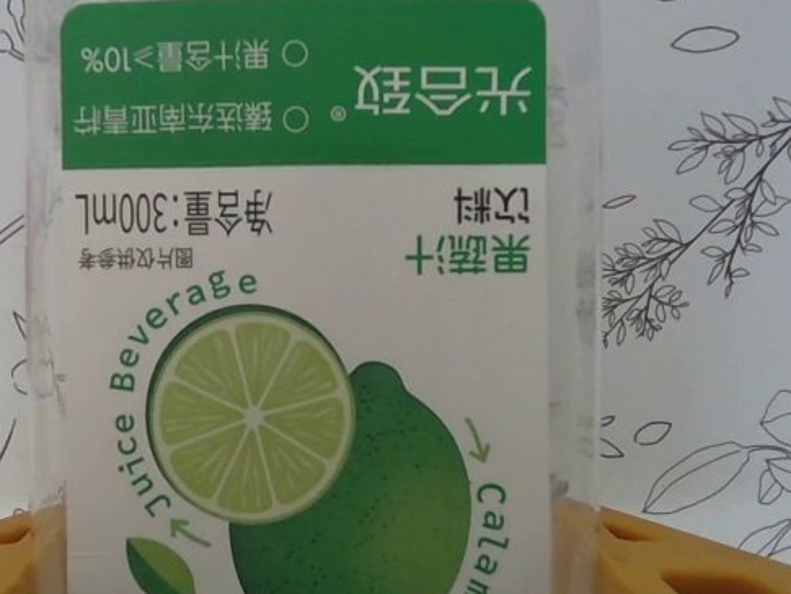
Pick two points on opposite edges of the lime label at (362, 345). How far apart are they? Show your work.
Physical span ~ 5.3 cm
Edges: (66, 349), (544, 344)
Span in pixels = sqrt((544 - 66)**2 + (349 - 344)**2) = 478 px
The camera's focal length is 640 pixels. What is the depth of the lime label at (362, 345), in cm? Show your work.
Depth = focal length * physical span / span in pixels = 640 * 5.3 / 478 = 7.1 cm
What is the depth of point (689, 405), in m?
0.11
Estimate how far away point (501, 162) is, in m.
0.07
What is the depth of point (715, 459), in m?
0.11
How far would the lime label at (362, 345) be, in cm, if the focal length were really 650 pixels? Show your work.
Depth = focal length * physical span / span in pixels = 650 * 5.3 / 478 = 7.2 cm
